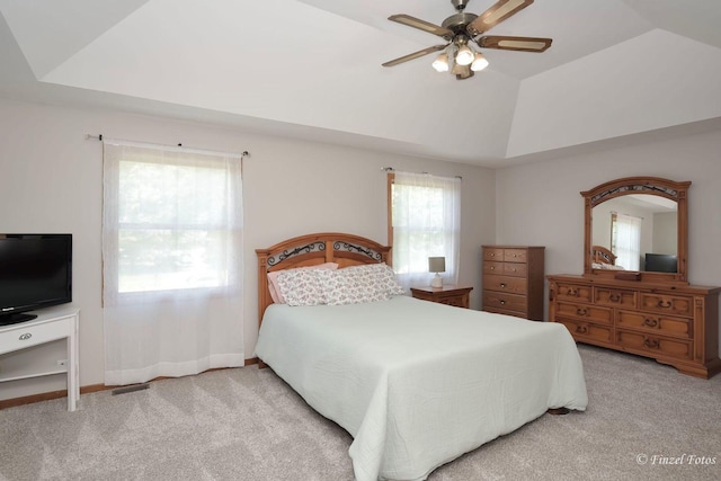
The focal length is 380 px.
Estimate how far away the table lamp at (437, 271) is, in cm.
471.5
